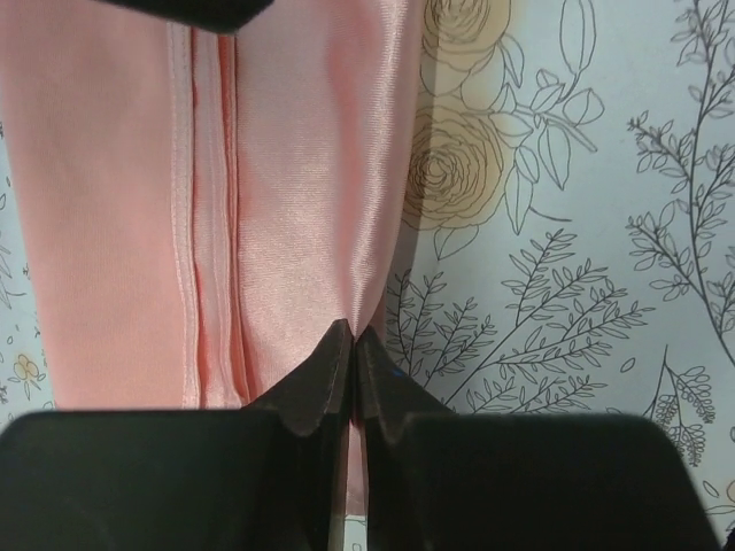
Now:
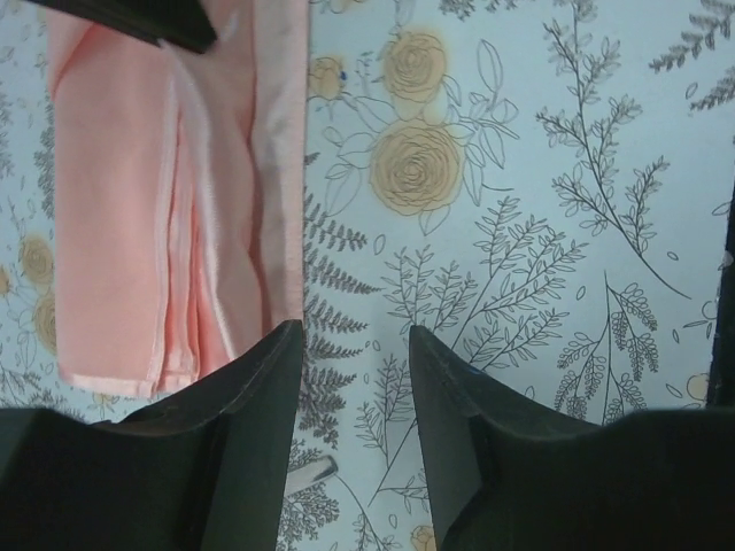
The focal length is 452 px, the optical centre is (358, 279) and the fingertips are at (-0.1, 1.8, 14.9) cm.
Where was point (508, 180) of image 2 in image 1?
[566, 208]
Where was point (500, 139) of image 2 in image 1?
[568, 147]
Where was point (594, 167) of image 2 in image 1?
[693, 211]
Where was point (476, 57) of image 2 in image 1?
[559, 14]
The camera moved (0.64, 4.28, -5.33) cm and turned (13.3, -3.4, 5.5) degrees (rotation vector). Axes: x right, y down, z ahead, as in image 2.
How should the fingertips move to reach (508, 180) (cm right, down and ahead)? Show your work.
Match in image 1: (566, 208)
Lens distortion: small
Without the rotation = (566, 208) rotated by (-13.3, 3.4, -5.5) degrees = (593, 292)
Parallax in y = 292 - 180 = 112 px
Pixels from centre = 292 - 279 = 13 px
Depth = (focal length * move down - pixels from centre * move ahead) / parallax = (452 * 4.28 - 13 * (-5.33)) / 112 = (1934.56 - (-69.29)) / 112 = 2003.85 / 112 = 17.9 cm
Right of the camera = (x - centre x) * depth / focal length = (508 - 358) * 17.9 / 452 = 5.9 cm
Down from the camera = (y - centre y) * depth / focal length = (180 - 279) * 17.9 / 452 = -3.9 cm
Offset = (right, down, depth) - fingertips = (5.9, -3.9, 17.9) - (-0.1, 1.8, 14.9) = (6.0, -5.7, 3.0) cm
Between the fingers? no
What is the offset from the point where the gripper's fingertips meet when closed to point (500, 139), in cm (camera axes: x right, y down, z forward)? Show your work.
Match in image 1: (568, 147)
Lens distortion: small
Without the rotation = (568, 147) rotated by (-13.3, 3.4, -5.5) degrees = (583, 233)
Parallax in y = 233 - 139 = 94 px
Pixels from centre = 233 - 279 = -46 px
Depth = (focal length * move down - pixels from centre * move ahead) / parallax = (452 * 4.28 - (-46) * (-5.33)) / 94 = (1934.56 - 245.18) / 94 = 1689.38 / 94 = 18.0 cm
Right of the camera = (x - centre x) * depth / focal length = (500 - 358) * 18.0 / 452 = 5.7 cm
Down from the camera = (y - centre y) * depth / focal length = (139 - 279) * 18.0 / 452 = -5.6 cm
Offset = (right, down, depth) - fingertips = (5.7, -5.6, 18.0) - (-0.1, 1.8, 14.9) = (5.8, -7.4, 3.1) cm
Between the fingers? no
